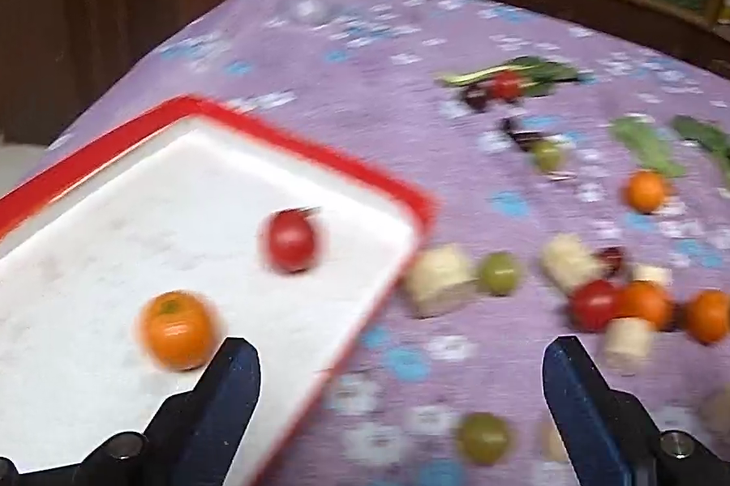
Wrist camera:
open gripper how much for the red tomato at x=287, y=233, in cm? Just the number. 2.8
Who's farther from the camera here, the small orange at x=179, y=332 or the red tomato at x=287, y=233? red tomato
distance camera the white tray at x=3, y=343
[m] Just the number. 0.180
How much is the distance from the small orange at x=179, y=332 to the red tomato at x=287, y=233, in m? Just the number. 0.080
